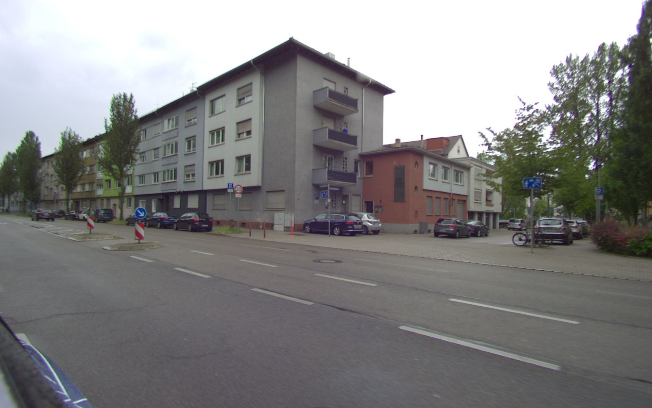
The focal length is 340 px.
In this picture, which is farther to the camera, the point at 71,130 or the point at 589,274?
the point at 71,130

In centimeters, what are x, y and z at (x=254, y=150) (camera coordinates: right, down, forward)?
(-534, -408, 2740)

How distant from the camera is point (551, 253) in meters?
14.2

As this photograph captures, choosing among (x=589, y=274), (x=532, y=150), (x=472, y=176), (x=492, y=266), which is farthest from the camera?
(x=472, y=176)

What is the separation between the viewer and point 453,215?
34.3 meters

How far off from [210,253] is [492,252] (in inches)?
426

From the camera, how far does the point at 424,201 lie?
29289mm

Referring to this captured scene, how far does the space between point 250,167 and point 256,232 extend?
6207 mm

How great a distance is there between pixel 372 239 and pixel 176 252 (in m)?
11.5

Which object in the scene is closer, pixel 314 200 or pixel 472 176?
pixel 314 200

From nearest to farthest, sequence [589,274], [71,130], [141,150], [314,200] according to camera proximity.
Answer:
[589,274]
[314,200]
[141,150]
[71,130]

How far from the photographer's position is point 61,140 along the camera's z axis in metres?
54.1

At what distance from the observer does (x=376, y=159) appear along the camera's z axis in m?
29.3

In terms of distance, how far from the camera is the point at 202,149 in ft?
111

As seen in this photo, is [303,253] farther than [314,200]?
No

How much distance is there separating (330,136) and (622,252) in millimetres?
17556

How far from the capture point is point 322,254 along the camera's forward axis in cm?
1173

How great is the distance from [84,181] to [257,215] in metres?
50.0

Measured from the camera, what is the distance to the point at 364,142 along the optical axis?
30.7 meters

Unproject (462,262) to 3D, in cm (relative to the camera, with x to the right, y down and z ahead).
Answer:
(454, 188, 1090)

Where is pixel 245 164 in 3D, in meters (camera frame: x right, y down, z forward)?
(-6.40, -3.17, 28.63)

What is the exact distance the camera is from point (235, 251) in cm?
1202

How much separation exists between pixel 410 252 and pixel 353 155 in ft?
55.1
